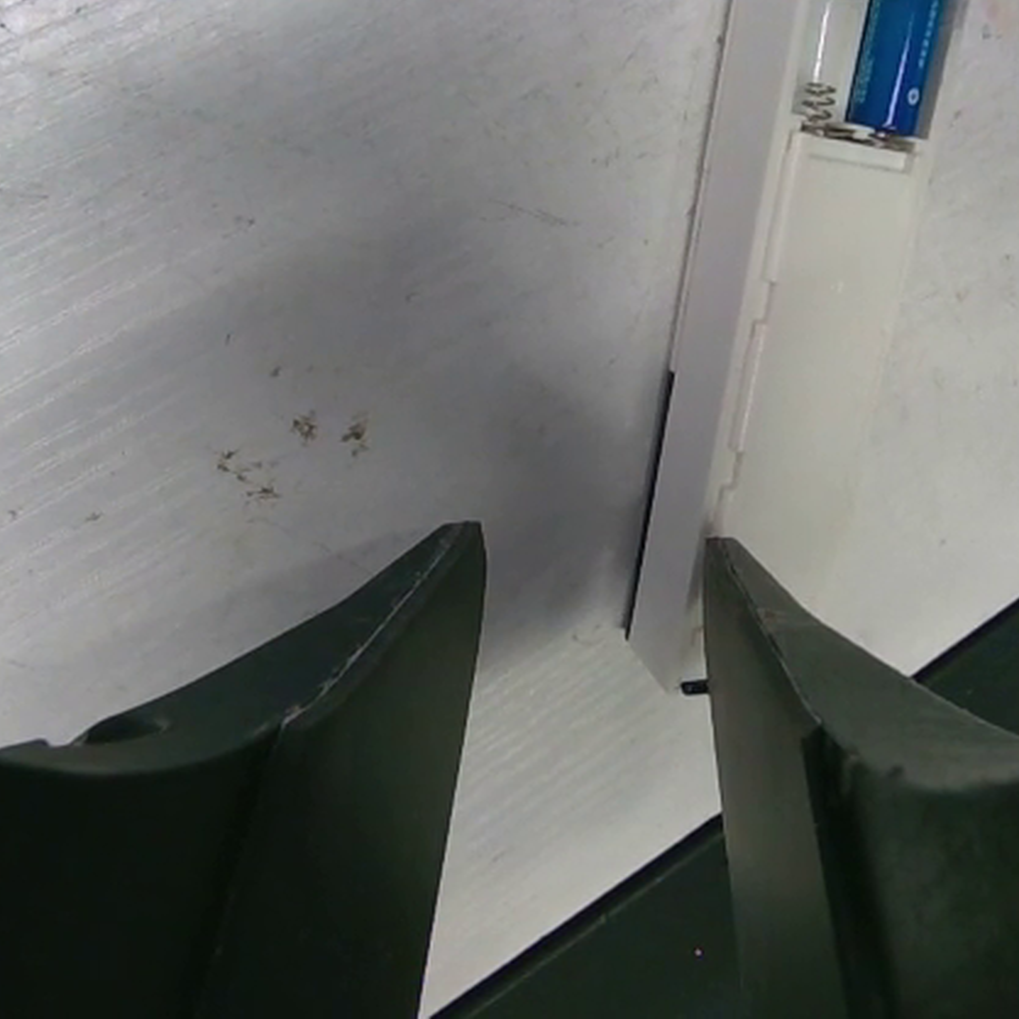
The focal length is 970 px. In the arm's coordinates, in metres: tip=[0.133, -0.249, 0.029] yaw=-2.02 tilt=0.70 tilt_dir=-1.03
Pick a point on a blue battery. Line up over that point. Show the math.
Blue battery: at (910, 6)
Going straight down, the gripper lands at: (550, 515)
Offset right in the picture ~ 0.047 m
Offset up in the picture ~ 0.079 m
Picture right, in the arm's axes = (cos(yaw), sin(yaw)) = (cos(-2.02), sin(-2.02)) = (-0.434, -0.901)
Picture up, in the arm's axes = (-sin(yaw), cos(yaw)) = (0.901, -0.434)
Move = offset right * picture right + offset up * picture up = 0.047 * (-0.434, -0.901) + 0.079 * (0.901, -0.434) = (0.051, -0.077) m
Goal = tip + move = (0.133, -0.249) + (0.051, -0.077) = (0.184, -0.326) m
Length of the move = sqrt(0.051**2 + (-0.077)**2) = 0.092 m
Lined up before the move (within 0.02 m)? 0.092 >= 0.02, so no
